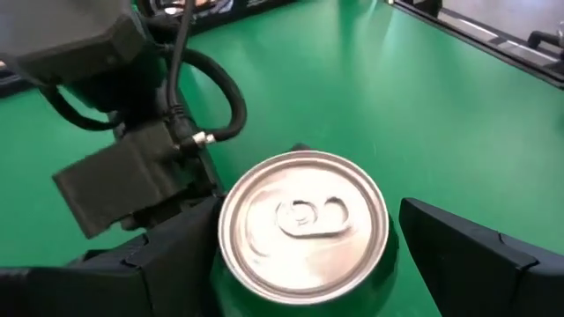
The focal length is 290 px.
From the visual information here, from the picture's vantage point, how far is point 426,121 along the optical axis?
296mm

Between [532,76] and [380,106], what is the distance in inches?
7.30

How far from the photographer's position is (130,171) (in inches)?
4.64

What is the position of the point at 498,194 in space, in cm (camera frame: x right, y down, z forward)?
(17.5, 2.7, 23.2)

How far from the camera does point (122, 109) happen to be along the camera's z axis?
145 millimetres

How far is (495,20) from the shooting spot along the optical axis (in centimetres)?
189.6

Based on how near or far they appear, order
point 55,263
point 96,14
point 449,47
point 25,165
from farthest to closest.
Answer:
point 449,47
point 25,165
point 55,263
point 96,14

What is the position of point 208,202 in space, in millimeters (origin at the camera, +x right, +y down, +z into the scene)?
(-27, 14, 101)

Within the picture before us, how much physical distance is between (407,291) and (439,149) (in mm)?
142

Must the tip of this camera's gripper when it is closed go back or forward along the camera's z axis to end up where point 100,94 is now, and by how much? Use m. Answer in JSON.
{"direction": "forward", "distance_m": 0.021}

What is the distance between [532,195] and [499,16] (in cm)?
236.2

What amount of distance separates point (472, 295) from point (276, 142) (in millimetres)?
236

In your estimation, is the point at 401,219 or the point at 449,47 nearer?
the point at 401,219

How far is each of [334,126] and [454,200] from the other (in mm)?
131

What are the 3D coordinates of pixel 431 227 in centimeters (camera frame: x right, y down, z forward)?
(4.5, 2.0, 8.7)

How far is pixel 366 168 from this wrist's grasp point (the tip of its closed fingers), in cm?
16.5

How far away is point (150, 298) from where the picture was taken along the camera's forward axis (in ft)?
0.201

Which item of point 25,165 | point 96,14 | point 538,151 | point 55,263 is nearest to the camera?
point 96,14

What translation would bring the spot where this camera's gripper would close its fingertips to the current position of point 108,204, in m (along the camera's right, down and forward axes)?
(-0.081, -0.001, 0.006)

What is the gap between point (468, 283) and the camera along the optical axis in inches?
2.87

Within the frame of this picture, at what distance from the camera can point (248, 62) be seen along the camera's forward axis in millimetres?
403

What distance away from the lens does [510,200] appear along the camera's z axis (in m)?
0.228

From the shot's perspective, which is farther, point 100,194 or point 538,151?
point 538,151

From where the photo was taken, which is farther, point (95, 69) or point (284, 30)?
point (284, 30)

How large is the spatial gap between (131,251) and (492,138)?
12.46 inches

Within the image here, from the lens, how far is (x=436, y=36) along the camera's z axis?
0.406 metres

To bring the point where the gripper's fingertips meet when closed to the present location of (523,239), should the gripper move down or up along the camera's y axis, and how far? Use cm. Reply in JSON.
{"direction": "down", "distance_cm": 3.8}
